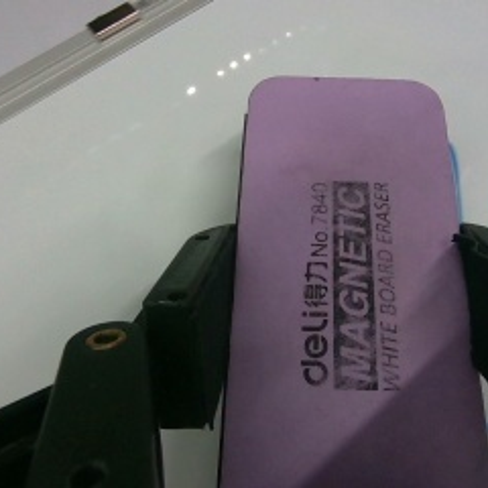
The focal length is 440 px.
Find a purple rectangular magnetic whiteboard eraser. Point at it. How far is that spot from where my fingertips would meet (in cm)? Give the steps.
Where the fingertips would meet: at (342, 273), depth ≈ 11.4 cm
Purple rectangular magnetic whiteboard eraser: at (354, 411), depth ≈ 7.7 cm
Forward = object depth − fingertip depth = 7.7 − 11.4 = -3.7 cm
Right of the fingertips ≈ -0.1 cm
Down from the fingertips ≈ 2.2 cm
Straight-line distance = √(forward² + right² + down²) = √((-3.7)² + (-0.1)² + 2.2²) = 4.3 cm
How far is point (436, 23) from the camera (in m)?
0.162
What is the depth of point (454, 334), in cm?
8.3
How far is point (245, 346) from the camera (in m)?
0.081
